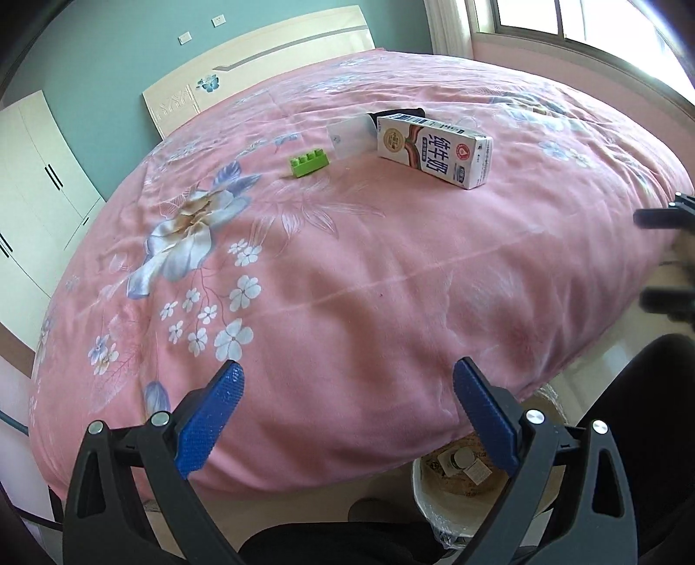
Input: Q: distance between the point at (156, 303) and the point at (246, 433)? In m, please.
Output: 0.164 m
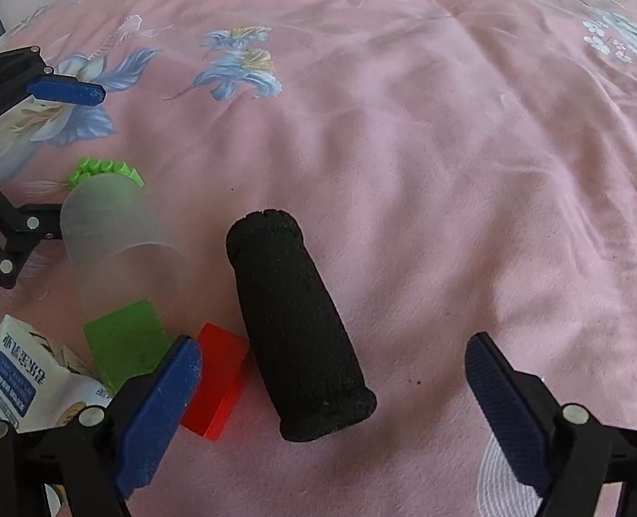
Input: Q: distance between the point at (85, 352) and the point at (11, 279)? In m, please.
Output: 0.056 m
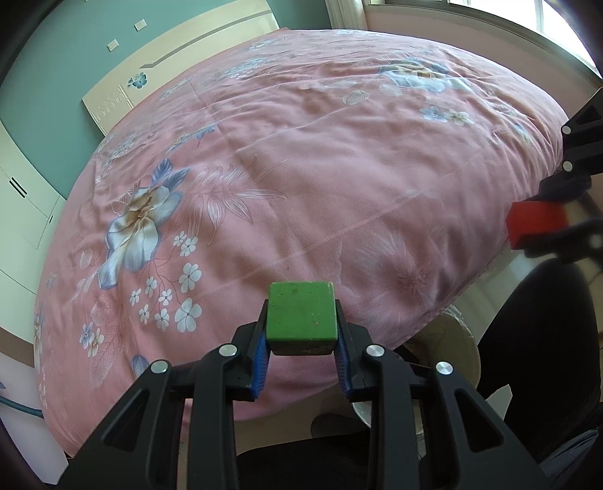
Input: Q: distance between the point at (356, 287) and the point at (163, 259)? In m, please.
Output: 0.208 m
